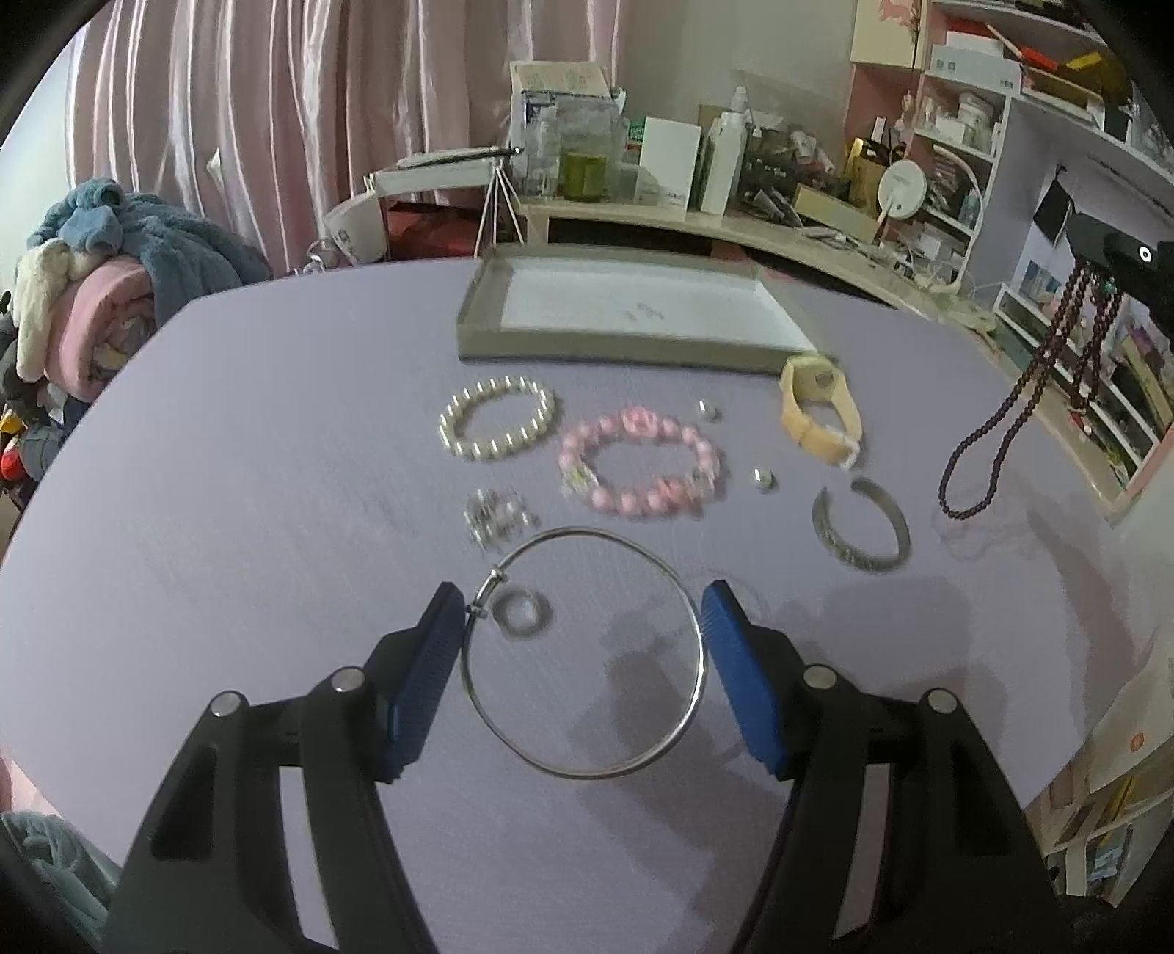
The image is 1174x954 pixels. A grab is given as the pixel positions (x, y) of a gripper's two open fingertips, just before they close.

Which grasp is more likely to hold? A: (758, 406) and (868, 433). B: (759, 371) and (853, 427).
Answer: A

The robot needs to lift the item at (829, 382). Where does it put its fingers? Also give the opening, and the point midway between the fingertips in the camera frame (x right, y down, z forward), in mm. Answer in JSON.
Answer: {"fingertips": [[765, 397], [864, 437]], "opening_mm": 77, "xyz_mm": [158, -43, 278]}

